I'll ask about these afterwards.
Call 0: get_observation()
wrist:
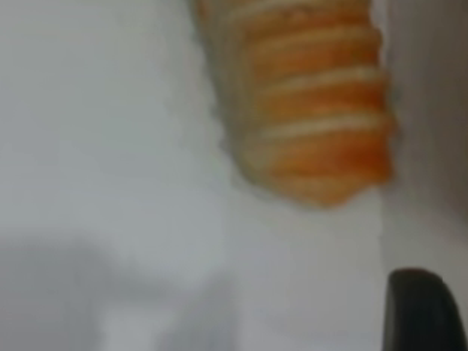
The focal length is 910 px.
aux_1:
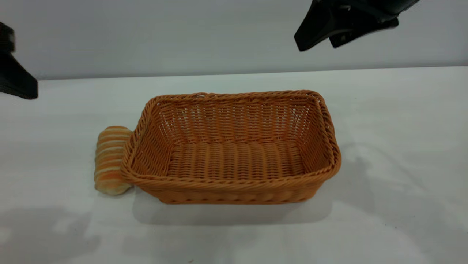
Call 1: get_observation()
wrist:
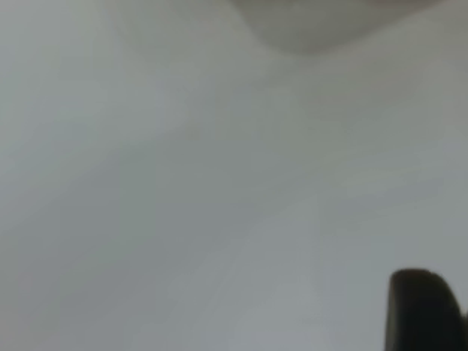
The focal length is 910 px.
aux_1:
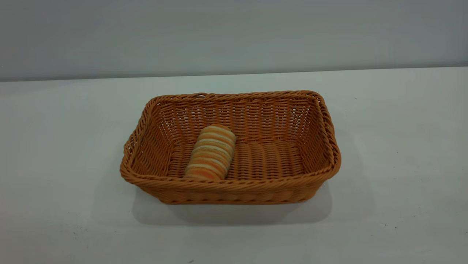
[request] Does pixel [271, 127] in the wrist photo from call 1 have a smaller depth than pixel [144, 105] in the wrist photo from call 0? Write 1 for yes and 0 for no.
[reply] 0
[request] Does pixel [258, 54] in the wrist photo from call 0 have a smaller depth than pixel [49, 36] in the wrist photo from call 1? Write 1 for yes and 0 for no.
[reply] 1
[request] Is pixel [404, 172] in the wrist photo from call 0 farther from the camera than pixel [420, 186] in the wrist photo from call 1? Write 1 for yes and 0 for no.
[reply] 0
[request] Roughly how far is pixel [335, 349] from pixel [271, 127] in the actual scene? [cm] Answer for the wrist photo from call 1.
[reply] 12.1
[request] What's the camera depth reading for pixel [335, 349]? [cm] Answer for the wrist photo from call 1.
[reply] 43.8
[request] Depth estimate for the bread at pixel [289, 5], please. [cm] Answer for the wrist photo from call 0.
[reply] 31.2
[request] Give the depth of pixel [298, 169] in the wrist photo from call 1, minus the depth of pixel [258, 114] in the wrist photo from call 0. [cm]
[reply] 16.2
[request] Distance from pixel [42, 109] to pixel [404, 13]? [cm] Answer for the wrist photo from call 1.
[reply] 20.6
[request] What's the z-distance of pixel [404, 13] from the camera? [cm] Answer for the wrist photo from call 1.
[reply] 50.9
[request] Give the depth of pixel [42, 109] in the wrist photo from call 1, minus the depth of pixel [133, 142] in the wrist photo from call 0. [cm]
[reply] 15.8
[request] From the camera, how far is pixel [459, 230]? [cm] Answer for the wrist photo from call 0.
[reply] 35.9
